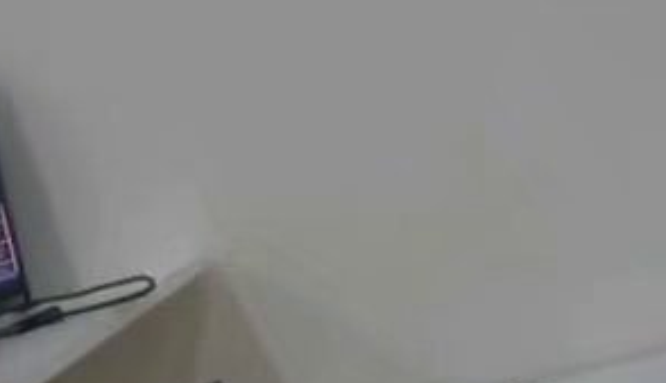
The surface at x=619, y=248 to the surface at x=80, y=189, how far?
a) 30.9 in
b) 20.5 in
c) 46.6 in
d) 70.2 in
b)
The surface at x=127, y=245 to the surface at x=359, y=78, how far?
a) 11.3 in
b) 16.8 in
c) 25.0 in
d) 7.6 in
a)
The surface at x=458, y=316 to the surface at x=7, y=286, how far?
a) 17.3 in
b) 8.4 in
a)
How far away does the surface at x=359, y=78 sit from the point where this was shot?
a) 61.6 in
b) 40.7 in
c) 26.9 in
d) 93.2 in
c)
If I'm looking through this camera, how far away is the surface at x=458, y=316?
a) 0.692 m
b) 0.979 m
a)
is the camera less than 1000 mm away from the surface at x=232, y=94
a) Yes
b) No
a)
